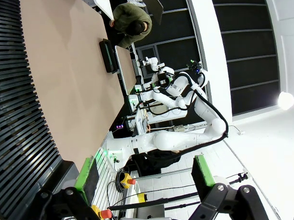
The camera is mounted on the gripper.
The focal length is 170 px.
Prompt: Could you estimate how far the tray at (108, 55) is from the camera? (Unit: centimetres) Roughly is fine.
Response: 84 centimetres

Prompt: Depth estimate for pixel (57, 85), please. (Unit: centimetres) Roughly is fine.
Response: 38 centimetres

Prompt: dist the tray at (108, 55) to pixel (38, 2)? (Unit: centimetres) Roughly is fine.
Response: 53 centimetres

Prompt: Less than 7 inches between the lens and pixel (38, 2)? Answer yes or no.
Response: No

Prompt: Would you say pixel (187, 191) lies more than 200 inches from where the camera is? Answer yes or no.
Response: No

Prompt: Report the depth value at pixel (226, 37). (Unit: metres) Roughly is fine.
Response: 4.32 metres

